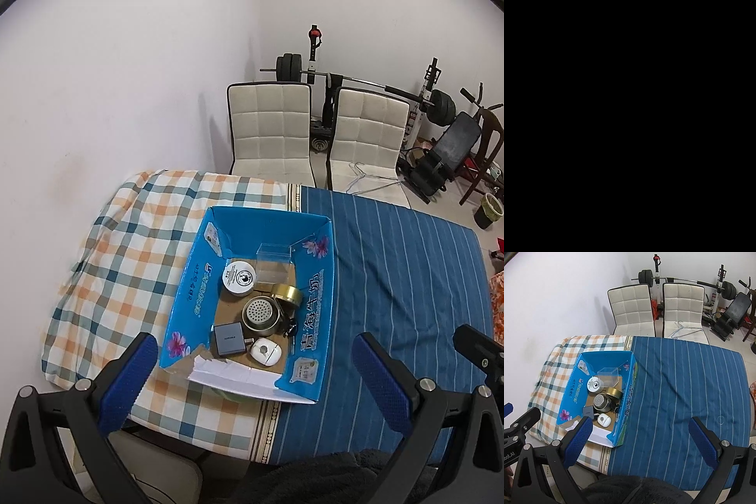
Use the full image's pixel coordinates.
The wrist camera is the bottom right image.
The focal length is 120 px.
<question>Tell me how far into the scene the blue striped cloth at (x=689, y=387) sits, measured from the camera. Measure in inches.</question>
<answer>Approx. 17.6in.</answer>
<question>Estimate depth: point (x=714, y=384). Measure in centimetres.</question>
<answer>Approx. 42.4cm.</answer>
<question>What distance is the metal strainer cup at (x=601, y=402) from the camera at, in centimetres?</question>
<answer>Approx. 44.2cm.</answer>
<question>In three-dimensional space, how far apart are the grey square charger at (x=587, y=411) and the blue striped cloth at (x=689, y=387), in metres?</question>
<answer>Approx. 0.437m.</answer>
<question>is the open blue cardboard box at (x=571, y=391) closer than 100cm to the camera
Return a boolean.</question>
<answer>True</answer>
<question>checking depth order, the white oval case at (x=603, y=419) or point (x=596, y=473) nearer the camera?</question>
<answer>The white oval case at (x=603, y=419).</answer>
